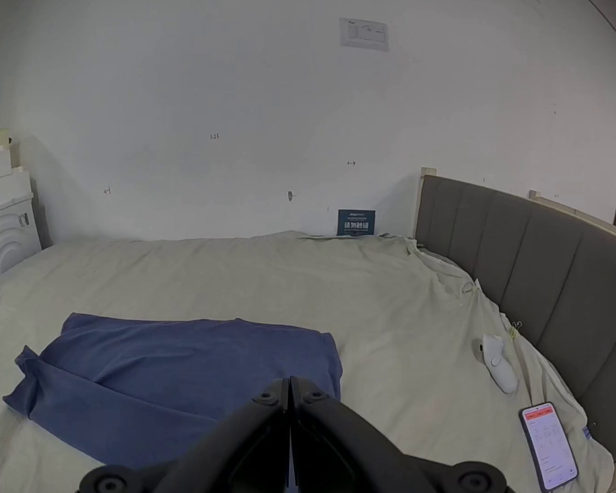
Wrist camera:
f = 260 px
**Question:** what is distance of the point at (343,163) to the camera
Use inches. Digits only.
**Answer:** 43.9

**Question:** quick q: the point at (155,231) under 22 inches from the cam?
**Answer:** No.

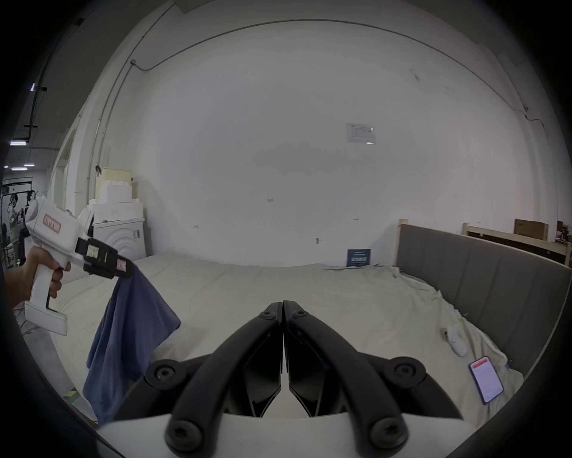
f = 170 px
**Question:** what is distance of the point at (217,222) to the camera
Use inches. Digits only.
**Answer:** 49.4

**Question:** quick q: the point at (228,159) under 20 inches from the cam?
**Answer:** No.

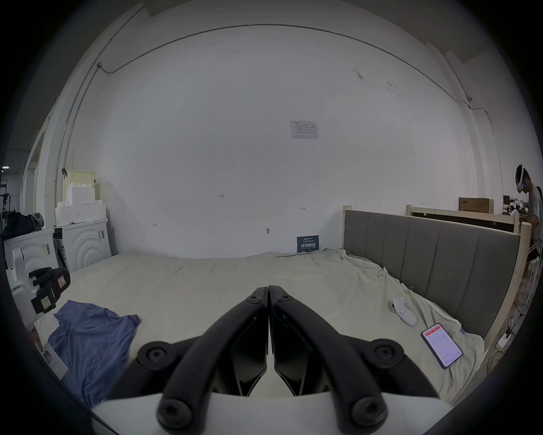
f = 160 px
**Question:** what is distance of the point at (187,204) to the camera
Use inches. Digits only.
**Answer:** 45.6

**Question:** quick q: the point at (240,121) under 80 inches from the cam?
**Answer:** Yes.

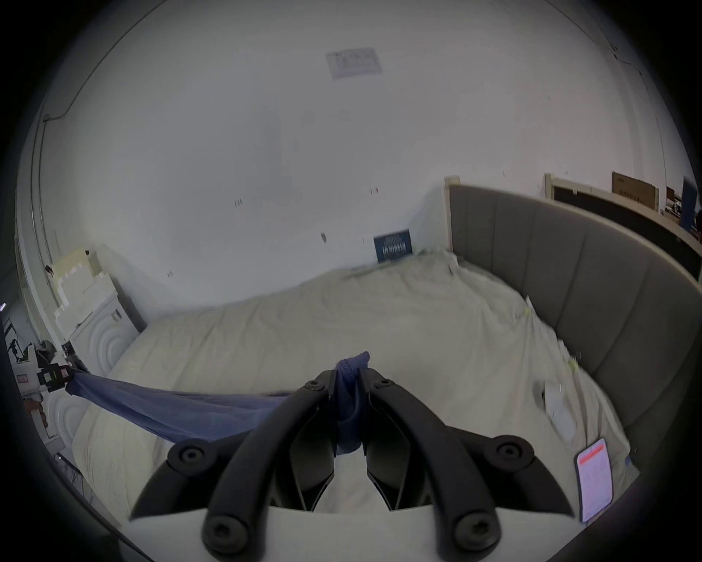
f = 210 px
**Question:** what is distance of the point at (180,198) to the camera
Use inches. Digits only.
**Answer:** 30.1

**Question:** quick q: the point at (437,413) under 20 inches from the cam?
**Answer:** Yes.

